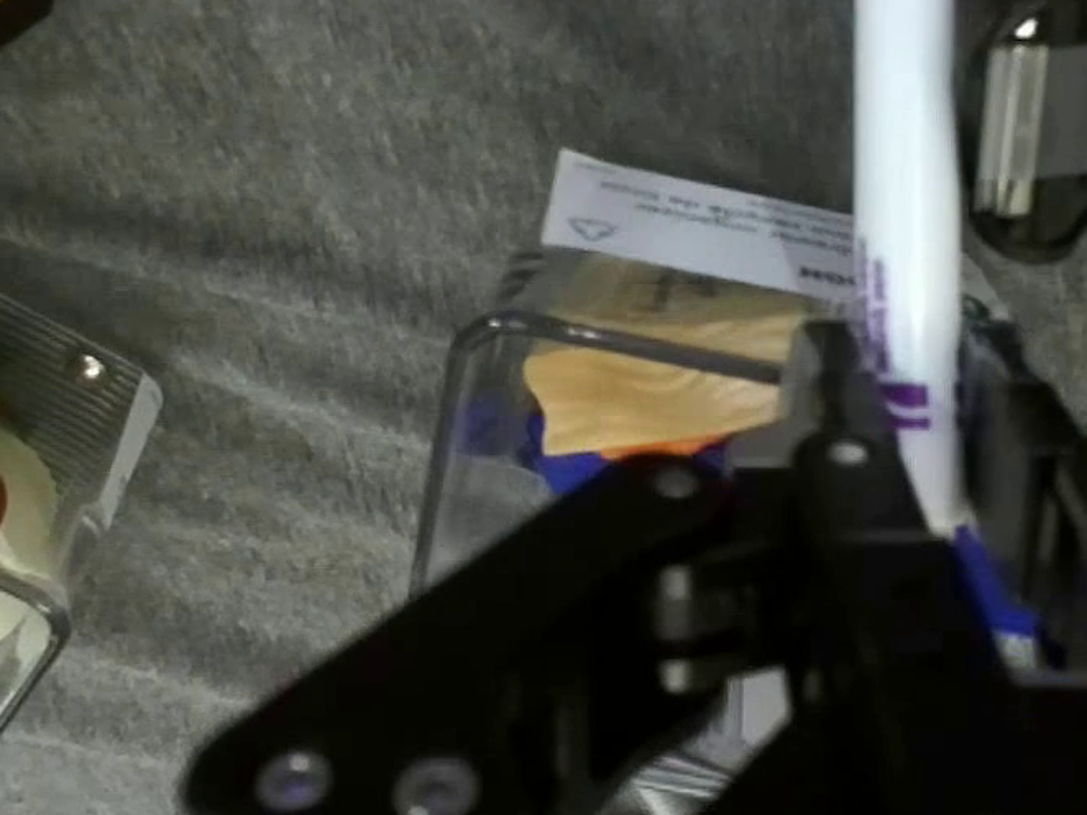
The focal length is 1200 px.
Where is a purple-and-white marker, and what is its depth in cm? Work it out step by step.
Position in the image: (907, 174)
Opposite edges: (856, 109), (952, 107)
Span in the image = sqrt((952 - 856)^2 + (109 - 107)^2) = 96 px
True span ≈ 1.3 cm
Depth = focal length * true span / span in the image = 1200 * 1.3 / 96 = 16.2 cm
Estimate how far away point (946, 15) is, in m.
0.165
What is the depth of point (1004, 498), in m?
0.143
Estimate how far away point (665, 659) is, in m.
0.121
